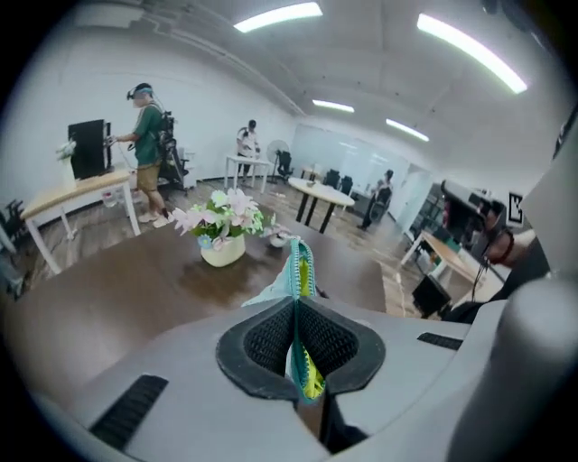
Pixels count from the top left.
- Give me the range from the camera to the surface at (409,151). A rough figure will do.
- 343cm
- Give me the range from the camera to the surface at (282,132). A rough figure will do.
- 440cm
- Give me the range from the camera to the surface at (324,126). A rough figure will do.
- 425cm
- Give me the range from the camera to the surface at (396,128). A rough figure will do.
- 334cm
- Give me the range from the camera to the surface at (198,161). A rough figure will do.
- 255cm
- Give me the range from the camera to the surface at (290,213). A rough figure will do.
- 278cm
